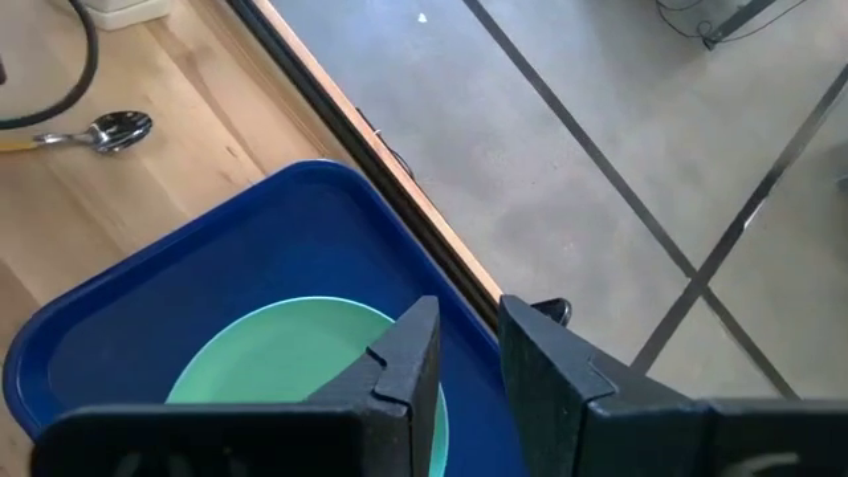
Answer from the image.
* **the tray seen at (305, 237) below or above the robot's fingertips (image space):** above
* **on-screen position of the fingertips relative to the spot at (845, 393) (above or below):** above
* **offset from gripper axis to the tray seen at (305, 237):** 0.147 m left; 0.105 m down
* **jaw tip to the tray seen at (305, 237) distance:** 0.383 m
